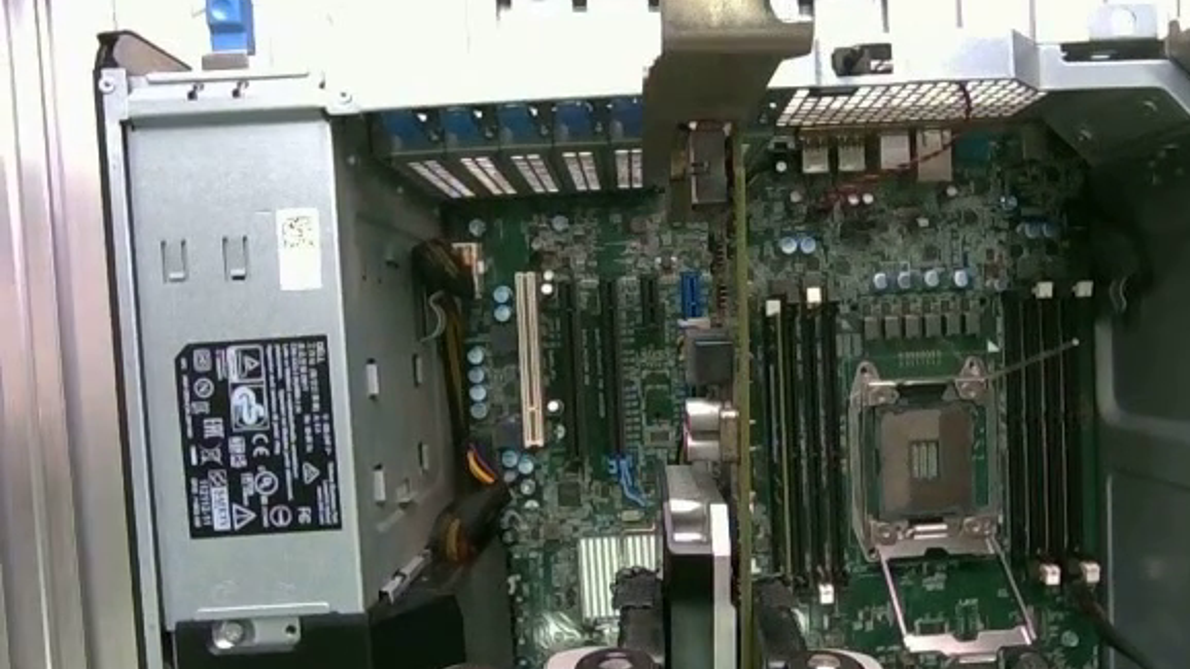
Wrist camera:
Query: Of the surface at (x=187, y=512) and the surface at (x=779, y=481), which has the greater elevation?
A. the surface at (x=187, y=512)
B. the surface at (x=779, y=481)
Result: A. the surface at (x=187, y=512)
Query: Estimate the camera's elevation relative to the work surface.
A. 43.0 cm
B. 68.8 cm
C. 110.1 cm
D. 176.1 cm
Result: A. 43.0 cm
